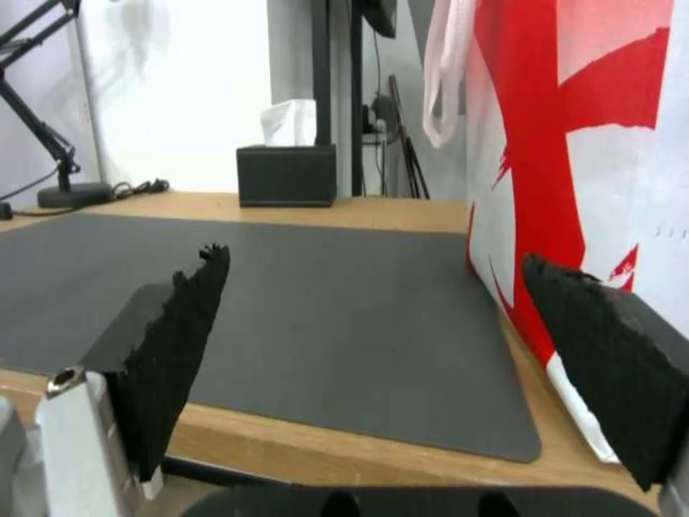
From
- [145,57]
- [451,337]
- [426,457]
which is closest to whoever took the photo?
[426,457]

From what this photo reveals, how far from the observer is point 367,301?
14.63 inches

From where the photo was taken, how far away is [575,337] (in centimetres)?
9.8

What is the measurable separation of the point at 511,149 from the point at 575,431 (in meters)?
0.15

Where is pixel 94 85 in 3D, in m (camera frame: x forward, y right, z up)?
(0.952, -0.698, 0.358)

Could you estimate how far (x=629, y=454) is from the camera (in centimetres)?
8.2

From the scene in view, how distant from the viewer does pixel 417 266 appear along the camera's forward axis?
0.46 m

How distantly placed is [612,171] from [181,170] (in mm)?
987

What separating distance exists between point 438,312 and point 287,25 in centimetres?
80.8

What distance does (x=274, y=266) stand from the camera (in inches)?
18.09

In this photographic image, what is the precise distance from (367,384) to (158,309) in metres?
0.19

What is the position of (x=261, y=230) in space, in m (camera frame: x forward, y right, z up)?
(0.600, -0.147, 0.036)

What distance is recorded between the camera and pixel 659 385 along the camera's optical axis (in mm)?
74

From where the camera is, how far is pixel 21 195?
3.334ft

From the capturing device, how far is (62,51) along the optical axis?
90.9 centimetres

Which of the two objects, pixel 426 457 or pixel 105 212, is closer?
pixel 426 457

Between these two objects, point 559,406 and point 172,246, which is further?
point 172,246

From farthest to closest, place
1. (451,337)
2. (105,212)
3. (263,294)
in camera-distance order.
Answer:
(105,212)
(263,294)
(451,337)

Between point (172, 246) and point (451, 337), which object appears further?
point (172, 246)

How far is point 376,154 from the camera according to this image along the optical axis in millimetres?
1867

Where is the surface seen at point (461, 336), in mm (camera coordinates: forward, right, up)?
(310, 103, -53)

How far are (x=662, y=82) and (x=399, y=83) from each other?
277.9 cm

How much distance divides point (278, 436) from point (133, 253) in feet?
1.33
